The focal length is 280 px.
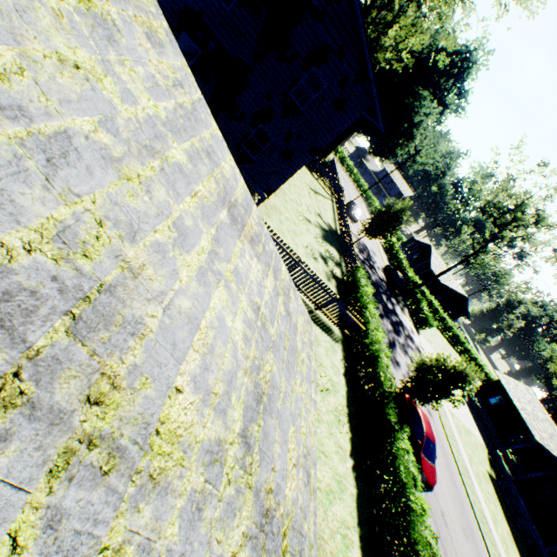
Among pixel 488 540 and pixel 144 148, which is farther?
pixel 488 540

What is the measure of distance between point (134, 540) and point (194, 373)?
844 millimetres

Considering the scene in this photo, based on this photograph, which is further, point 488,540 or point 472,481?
point 472,481

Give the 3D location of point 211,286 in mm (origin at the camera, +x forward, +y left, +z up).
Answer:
(2387, 578, -71)

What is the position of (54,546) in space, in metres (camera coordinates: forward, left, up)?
(1.00, 0.80, -0.96)

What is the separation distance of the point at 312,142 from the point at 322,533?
1629cm

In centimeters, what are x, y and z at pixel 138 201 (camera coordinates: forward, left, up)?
(186, 93, 51)

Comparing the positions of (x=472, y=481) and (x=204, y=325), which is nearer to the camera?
(x=204, y=325)

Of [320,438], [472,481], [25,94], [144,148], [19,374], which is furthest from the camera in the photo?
[472,481]

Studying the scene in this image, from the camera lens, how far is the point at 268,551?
7.02 ft

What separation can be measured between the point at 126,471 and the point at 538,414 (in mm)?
49250

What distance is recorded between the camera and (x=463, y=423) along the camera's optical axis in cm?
2859

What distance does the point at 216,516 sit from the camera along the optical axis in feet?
5.72

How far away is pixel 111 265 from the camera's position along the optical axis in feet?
5.01

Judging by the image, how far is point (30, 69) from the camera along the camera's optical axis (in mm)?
1394

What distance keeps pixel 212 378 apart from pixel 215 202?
1.74m

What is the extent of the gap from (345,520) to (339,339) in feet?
28.3

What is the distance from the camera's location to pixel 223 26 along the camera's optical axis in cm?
1240

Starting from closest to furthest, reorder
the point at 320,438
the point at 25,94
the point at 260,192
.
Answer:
1. the point at 25,94
2. the point at 320,438
3. the point at 260,192

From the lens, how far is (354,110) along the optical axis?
13.7 m

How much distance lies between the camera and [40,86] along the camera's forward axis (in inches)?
55.9

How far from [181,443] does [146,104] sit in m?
2.49

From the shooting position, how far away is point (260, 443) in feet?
8.04
